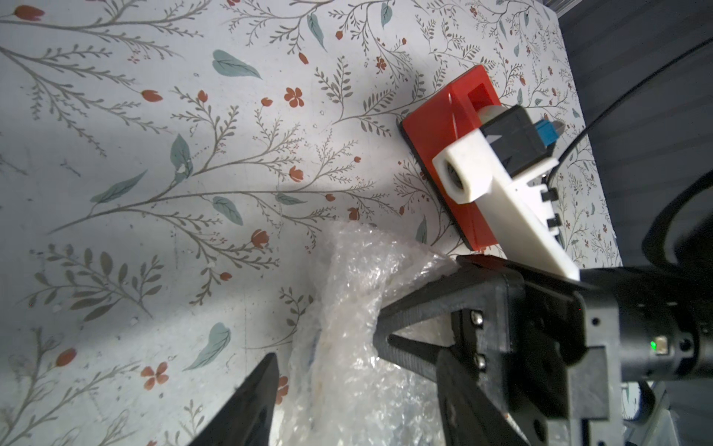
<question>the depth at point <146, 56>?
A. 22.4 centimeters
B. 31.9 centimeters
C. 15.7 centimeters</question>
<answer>C</answer>
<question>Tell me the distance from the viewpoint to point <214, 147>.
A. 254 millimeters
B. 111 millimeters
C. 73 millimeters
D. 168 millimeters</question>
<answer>D</answer>
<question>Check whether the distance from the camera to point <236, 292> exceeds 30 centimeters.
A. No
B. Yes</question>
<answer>A</answer>
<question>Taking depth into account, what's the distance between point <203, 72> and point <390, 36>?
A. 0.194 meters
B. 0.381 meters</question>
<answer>A</answer>
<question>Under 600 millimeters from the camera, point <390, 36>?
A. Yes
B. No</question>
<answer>A</answer>
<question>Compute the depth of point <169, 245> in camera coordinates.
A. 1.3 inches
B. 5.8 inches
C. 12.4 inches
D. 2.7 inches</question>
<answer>B</answer>
